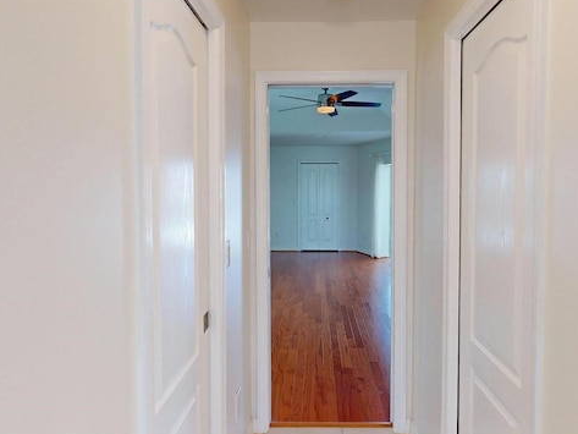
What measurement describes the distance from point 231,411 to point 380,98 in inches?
209

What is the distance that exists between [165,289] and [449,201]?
1.23 m

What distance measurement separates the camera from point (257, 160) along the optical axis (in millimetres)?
2446

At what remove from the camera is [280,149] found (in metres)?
9.69

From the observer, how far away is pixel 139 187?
36.1 inches

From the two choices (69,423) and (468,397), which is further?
(468,397)

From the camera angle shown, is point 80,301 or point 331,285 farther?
point 331,285

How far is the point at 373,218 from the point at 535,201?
784 centimetres

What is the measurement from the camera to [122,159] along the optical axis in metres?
0.84

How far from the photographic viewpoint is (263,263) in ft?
8.22

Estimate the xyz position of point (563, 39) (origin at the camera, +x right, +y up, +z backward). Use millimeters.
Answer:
(634, 408, -900)

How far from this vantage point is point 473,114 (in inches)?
61.9

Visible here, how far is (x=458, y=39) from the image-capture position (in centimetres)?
169

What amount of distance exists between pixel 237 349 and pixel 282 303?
3544 mm

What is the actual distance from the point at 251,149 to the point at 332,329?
2.77 metres

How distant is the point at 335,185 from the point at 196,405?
8.42 m

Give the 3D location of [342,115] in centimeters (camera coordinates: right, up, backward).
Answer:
(95, 178, -711)

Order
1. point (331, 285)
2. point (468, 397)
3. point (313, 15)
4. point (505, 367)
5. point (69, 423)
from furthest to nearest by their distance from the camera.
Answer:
point (331, 285) → point (313, 15) → point (468, 397) → point (505, 367) → point (69, 423)

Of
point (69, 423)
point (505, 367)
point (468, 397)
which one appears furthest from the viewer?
point (468, 397)

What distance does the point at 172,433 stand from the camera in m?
1.23

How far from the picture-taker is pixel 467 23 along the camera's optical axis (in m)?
1.55

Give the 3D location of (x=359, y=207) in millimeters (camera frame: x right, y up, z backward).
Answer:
(1656, 235, -9487)

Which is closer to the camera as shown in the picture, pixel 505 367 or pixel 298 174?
pixel 505 367
